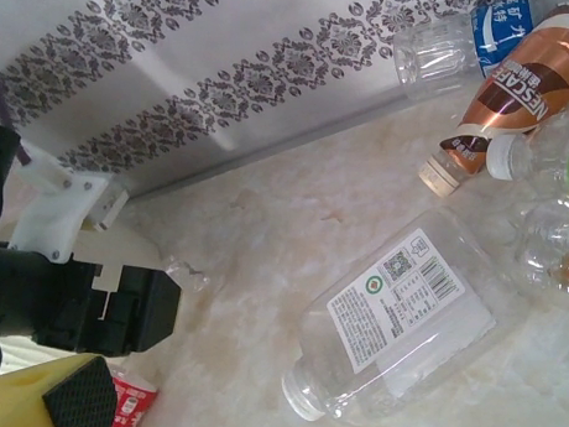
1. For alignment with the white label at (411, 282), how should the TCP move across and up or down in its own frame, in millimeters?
40 right, then 112 down
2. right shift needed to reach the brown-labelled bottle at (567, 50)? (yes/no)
Yes.
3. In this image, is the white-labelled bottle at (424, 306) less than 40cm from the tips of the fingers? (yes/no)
Yes.
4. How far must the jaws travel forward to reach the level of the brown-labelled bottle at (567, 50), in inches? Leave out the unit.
10.9
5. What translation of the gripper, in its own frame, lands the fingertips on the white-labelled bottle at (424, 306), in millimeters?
46 right, then 115 down, then 165 forward
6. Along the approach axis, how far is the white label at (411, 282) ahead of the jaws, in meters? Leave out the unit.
0.185
